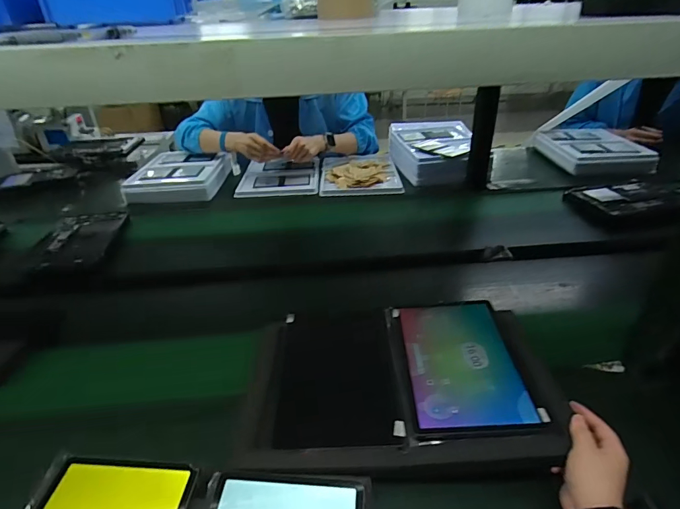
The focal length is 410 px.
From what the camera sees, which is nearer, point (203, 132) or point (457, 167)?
point (457, 167)

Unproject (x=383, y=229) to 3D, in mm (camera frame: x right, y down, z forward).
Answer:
(108, -61, 1010)

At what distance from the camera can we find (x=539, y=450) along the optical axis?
48.5cm

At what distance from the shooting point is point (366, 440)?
0.508 metres

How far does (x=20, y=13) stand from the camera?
602 millimetres

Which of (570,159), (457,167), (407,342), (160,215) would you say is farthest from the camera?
(570,159)

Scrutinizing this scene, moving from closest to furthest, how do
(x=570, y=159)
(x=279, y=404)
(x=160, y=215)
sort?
(x=279, y=404) < (x=160, y=215) < (x=570, y=159)

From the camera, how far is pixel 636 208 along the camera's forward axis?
3.355 ft

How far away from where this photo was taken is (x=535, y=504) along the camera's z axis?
447 millimetres

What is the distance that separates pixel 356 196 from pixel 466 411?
751 millimetres

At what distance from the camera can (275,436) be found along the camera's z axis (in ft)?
1.675

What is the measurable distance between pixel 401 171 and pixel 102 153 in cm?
106.4

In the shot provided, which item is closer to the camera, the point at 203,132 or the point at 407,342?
the point at 407,342

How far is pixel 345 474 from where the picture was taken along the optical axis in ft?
1.555

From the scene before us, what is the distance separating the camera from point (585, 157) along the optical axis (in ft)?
4.102

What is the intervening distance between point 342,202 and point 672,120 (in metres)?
1.242

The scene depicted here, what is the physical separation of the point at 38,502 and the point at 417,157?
1.087 metres

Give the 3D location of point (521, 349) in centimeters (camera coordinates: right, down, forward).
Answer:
(26.6, 14.0, 60.0)

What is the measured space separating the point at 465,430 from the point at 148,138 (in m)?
1.755

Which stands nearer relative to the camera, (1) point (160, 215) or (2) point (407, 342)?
(2) point (407, 342)

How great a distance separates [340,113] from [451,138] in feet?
1.273

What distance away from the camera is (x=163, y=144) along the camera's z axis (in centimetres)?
180.1

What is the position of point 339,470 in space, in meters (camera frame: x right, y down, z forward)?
(-0.001, 0.252, 0.478)
